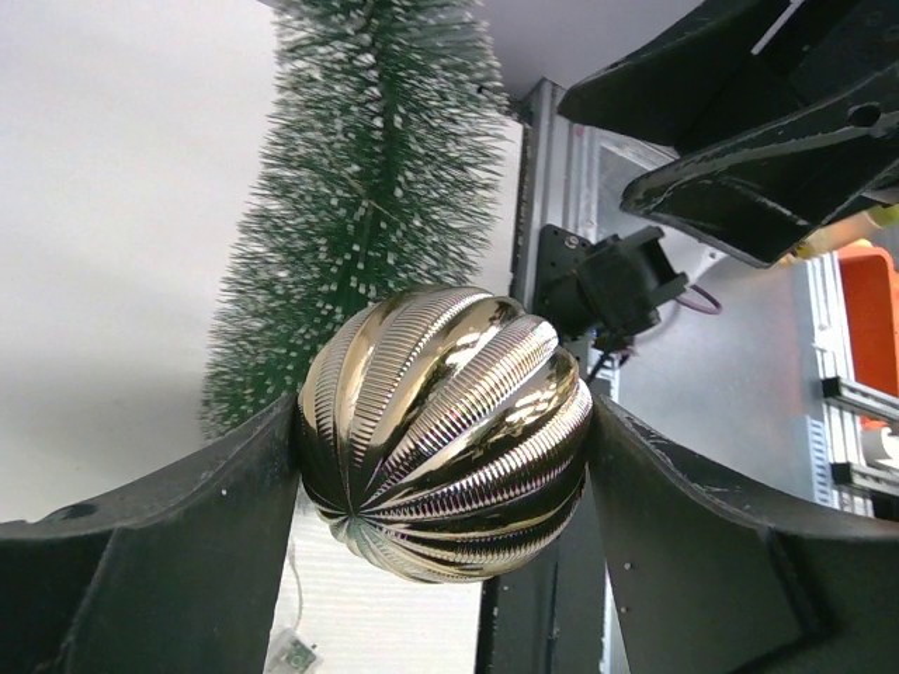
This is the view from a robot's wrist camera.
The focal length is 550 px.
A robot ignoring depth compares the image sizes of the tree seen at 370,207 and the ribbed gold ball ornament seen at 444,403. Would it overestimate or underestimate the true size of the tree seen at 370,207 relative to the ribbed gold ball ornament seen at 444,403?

Underestimate

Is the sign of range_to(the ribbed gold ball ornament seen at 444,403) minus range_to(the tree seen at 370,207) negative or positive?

Negative

